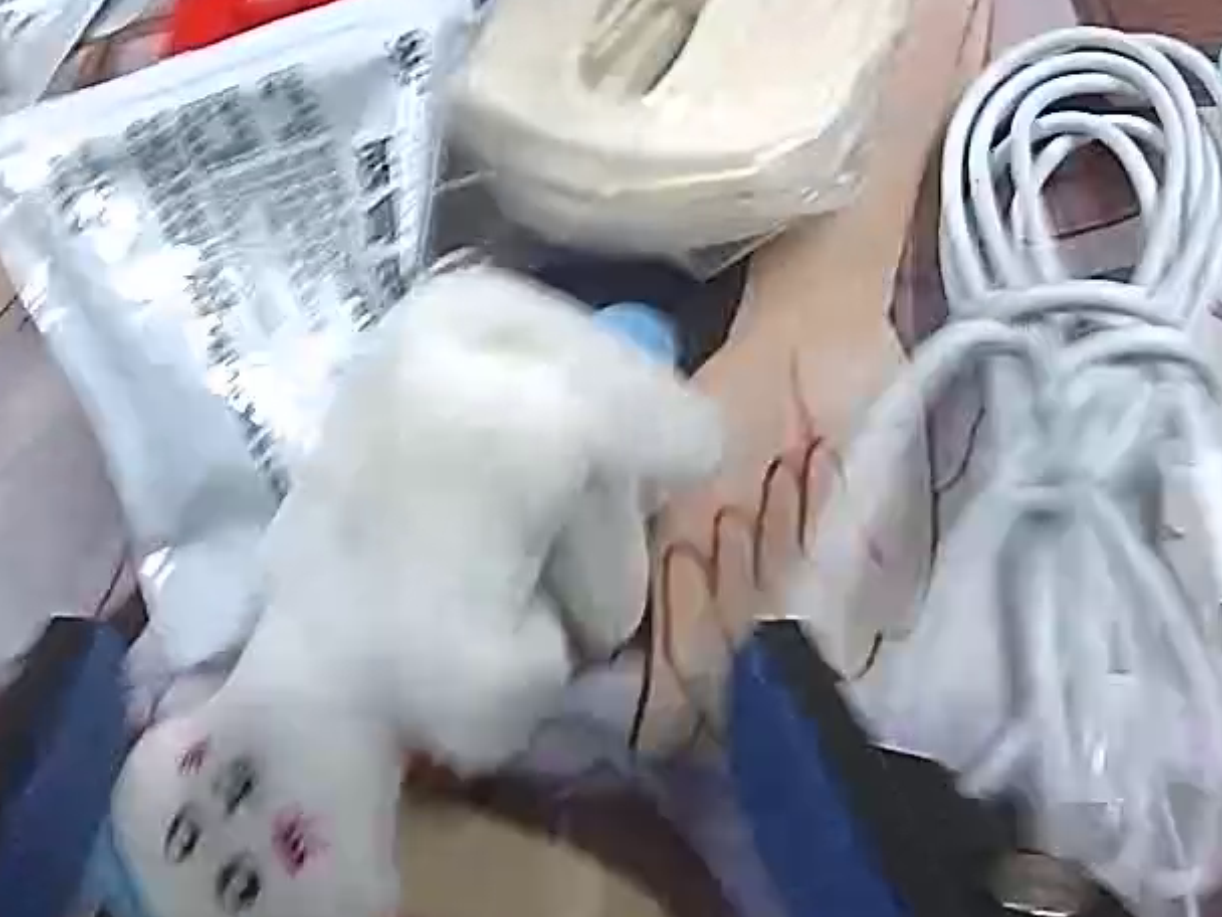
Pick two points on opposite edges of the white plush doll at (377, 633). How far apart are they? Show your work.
True span ~ 3.5 cm
Edge pixels: (259, 557), (533, 734)
Span in the image = sqrt((533 - 259)**2 + (734 - 557)**2) = 326 px
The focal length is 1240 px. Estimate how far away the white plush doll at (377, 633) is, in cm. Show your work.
Depth = focal length * true span / span in the image = 1240 * 3.5 / 326 = 13.3 cm
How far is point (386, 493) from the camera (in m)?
0.124
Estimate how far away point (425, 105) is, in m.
0.148
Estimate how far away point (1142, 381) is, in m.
0.124
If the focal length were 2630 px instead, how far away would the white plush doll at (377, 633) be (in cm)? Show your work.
Depth = focal length * true span / span in the image = 2630 * 3.5 / 326 = 28.2 cm
